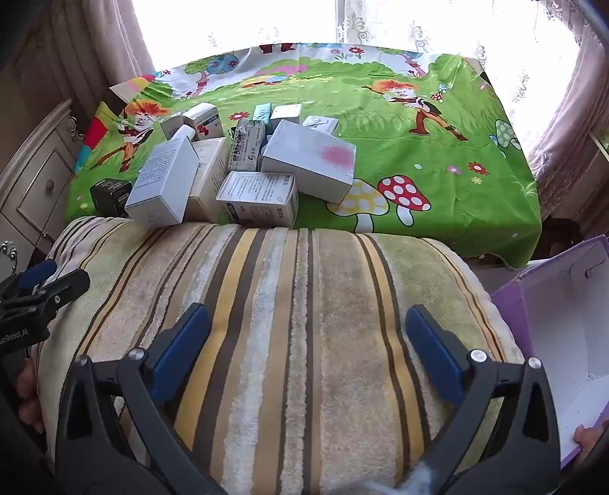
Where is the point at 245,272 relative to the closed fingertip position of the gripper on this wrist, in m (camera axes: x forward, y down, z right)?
(0.001, -0.016, -0.037)

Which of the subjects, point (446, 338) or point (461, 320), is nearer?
point (446, 338)

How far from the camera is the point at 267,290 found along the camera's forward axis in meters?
0.119

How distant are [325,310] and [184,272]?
8.9 cm

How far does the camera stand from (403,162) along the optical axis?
271mm

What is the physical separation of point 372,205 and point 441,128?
0.236 meters

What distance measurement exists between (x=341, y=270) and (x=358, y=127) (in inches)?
10.53

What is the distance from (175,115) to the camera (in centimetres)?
23.8

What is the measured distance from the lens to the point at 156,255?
0.480 ft

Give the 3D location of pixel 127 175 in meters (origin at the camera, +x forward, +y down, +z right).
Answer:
(0.307, -0.106, -0.313)

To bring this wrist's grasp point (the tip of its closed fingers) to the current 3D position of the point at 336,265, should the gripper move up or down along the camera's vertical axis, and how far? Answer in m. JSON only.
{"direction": "up", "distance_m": 0.020}

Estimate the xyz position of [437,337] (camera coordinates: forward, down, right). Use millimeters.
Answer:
(77, 40, 52)

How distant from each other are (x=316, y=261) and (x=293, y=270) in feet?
0.051

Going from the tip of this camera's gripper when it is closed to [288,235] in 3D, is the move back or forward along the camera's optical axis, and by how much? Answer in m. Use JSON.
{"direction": "forward", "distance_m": 0.041}

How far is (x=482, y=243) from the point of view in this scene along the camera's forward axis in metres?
0.223

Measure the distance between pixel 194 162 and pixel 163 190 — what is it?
0.221ft

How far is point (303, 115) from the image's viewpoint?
347 millimetres

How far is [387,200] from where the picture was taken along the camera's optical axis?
0.239 m

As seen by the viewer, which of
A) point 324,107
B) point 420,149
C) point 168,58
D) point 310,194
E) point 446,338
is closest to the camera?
point 446,338

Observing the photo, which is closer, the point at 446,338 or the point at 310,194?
the point at 446,338

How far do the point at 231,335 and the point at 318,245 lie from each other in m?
0.081

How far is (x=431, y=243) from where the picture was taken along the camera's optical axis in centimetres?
18.6

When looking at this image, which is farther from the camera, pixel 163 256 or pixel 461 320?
pixel 163 256

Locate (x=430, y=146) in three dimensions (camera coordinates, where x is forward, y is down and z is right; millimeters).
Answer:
(291, -132, 179)

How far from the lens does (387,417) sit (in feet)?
0.214

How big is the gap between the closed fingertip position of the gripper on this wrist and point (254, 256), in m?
0.044

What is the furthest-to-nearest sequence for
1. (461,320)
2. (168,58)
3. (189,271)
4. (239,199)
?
(168,58) → (239,199) → (189,271) → (461,320)
